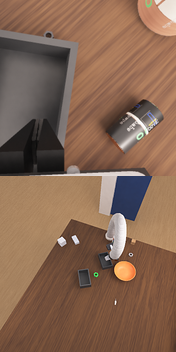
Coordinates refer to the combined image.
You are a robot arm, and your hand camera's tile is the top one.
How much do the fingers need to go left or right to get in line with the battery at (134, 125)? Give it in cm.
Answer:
I'd say 8.2 cm to the right.
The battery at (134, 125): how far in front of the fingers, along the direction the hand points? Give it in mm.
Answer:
30 mm.
